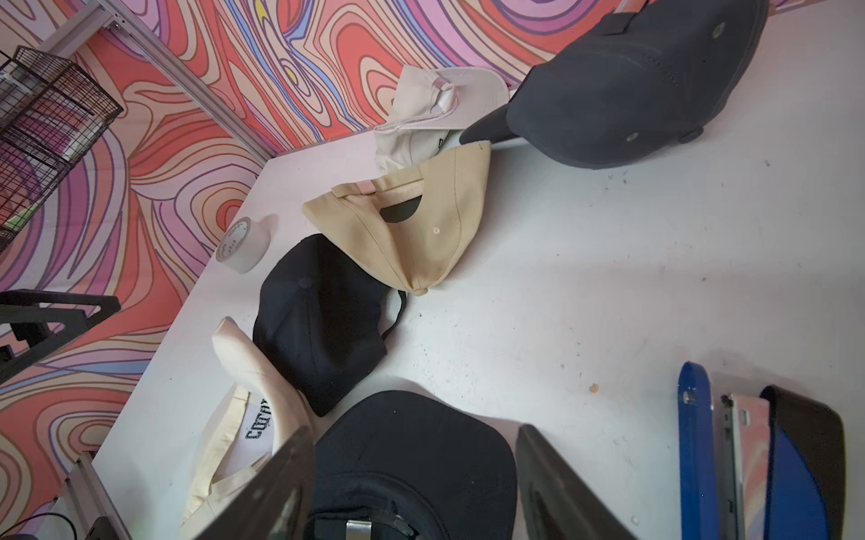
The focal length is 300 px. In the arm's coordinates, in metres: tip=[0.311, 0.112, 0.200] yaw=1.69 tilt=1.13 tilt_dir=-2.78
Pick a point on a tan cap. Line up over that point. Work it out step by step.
Tan cap: at (410, 252)
Going straight down, the gripper lands at: (530, 475)
Offset right in the image ≈ -0.087 m
Offset up in the image ≈ 0.203 m
Image right, in the arm's axes = (cos(yaw), sin(yaw)) = (cos(1.69), sin(1.69)) = (-0.119, 0.993)
Image up, in the arm's axes = (-sin(yaw), cos(yaw)) = (-0.993, -0.119)
Move = offset right · image right + offset up · image up = -0.087 · (-0.119, 0.993) + 0.203 · (-0.993, -0.119) = (-0.191, -0.111) m
Goal = tip + move = (0.311, 0.112) + (-0.191, -0.111) = (0.120, 0.001) m
Length of the move = √((-0.191)² + (-0.111)²) = 0.221 m
Already lined up (within 0.02 m)? 0.221 ≥ 0.02, so no
